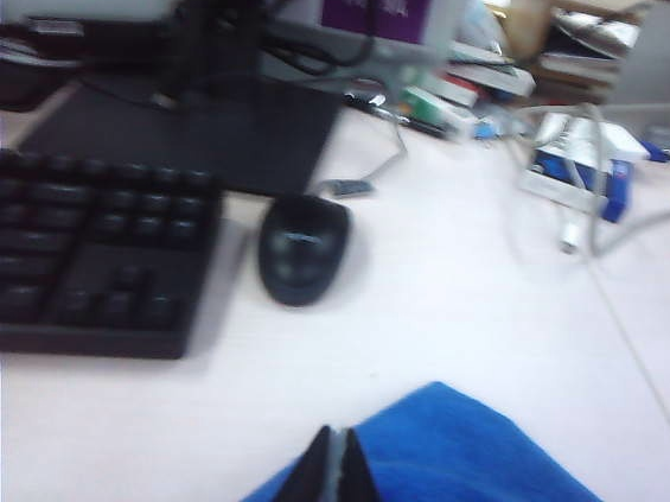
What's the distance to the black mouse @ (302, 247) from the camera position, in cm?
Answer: I'd say 33.7 cm.
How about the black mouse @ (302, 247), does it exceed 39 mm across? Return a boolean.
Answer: True
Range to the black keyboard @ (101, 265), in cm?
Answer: Estimated at 30.0 cm.
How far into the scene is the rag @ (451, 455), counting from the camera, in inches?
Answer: I'd estimate 9.4 in.
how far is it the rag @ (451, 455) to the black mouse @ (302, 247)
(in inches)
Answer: approx 6.1 in
